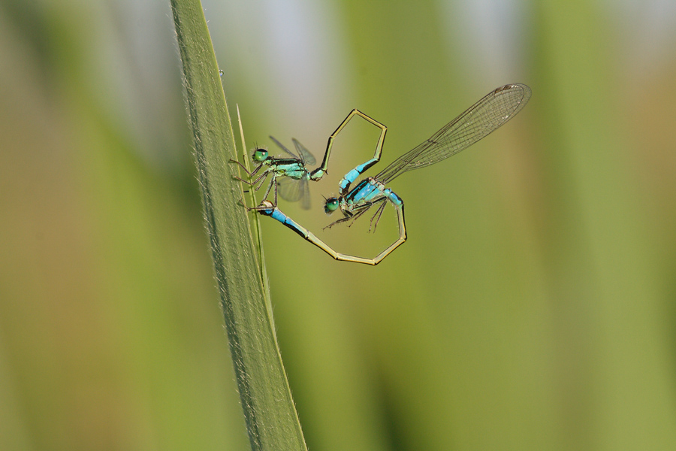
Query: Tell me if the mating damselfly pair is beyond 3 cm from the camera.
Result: Yes.
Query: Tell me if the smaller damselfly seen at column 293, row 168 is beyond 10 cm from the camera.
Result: No.
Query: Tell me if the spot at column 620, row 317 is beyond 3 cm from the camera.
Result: Yes.
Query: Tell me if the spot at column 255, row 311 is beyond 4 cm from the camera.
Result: No.
